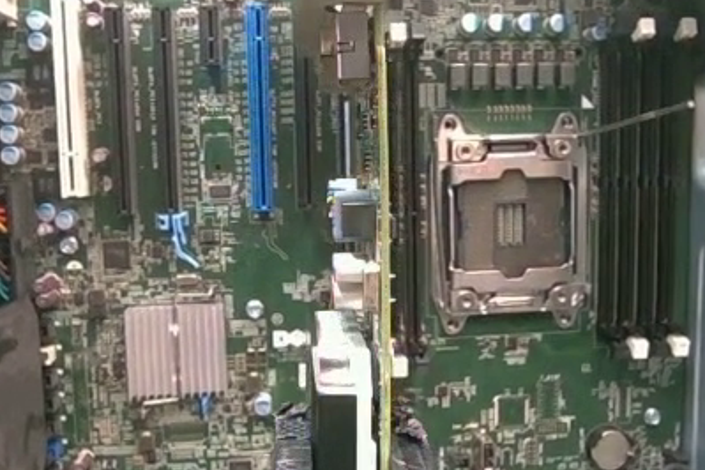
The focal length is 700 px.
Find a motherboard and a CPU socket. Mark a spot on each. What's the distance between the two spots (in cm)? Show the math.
Motherboard: pixel (205, 181), depth: about 31.6 cm
CPU socket: pixel (509, 209), depth: about 32.6 cm
Offset in the image plane: about 14.1 cm
Depth offset = 32.6 - 31.6 = 1.0 cm
Straight-line distance = sqrt(offset in the image plane^2 + depth offset^2) = sqrt(14.1^2 + 1.0^2) = 14.1 cm
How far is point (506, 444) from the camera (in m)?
0.34
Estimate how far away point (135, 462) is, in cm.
32.4
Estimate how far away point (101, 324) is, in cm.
31.7
